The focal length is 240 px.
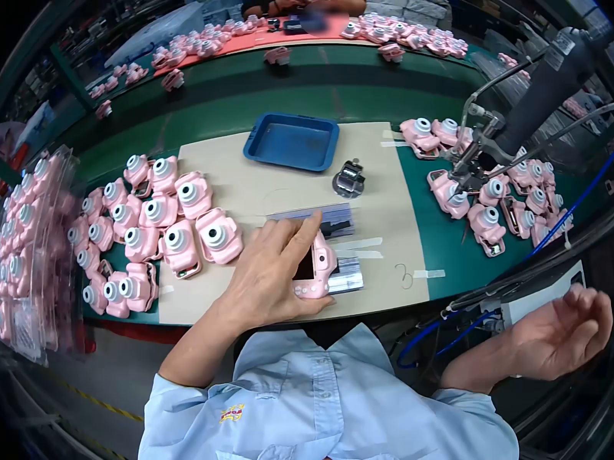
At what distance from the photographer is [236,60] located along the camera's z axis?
0.544 meters

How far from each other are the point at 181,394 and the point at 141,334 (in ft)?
1.929

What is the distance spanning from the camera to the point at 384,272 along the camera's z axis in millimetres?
343

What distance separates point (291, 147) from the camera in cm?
41.1

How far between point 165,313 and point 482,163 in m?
0.497

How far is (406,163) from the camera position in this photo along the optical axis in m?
0.407

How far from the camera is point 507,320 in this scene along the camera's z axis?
0.384m

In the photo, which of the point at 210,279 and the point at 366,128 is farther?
the point at 366,128

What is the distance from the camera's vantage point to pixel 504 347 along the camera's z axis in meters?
0.153

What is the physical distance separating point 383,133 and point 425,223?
0.199 metres

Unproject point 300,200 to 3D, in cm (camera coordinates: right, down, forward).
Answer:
(-1.0, -4.8, 38.6)

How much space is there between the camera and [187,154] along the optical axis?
43.0cm

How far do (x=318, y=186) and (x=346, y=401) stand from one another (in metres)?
0.328

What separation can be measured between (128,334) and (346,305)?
79.1 centimetres

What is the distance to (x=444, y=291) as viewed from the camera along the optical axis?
32.8 cm

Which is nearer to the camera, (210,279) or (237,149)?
(210,279)

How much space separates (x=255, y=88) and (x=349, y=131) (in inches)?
11.43

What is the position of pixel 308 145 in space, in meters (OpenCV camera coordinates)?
(0.002, -0.154, 0.411)

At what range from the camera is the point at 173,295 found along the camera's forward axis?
1.102 feet

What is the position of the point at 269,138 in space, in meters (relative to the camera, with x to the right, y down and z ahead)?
(-0.073, -0.175, 0.422)

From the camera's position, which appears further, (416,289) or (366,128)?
(366,128)
